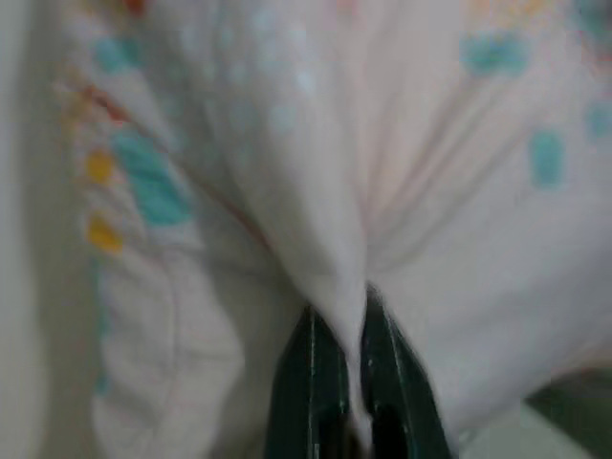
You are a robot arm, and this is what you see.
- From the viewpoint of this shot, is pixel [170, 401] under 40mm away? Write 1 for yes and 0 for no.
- 0
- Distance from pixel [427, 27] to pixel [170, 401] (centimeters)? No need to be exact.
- Approx. 12cm.
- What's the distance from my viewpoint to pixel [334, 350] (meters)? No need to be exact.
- Approx. 0.08m.
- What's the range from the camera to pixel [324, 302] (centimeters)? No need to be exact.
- Approx. 8cm.
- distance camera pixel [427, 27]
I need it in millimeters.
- Approx. 103mm.
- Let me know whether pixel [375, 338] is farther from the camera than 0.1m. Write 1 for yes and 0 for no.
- 0
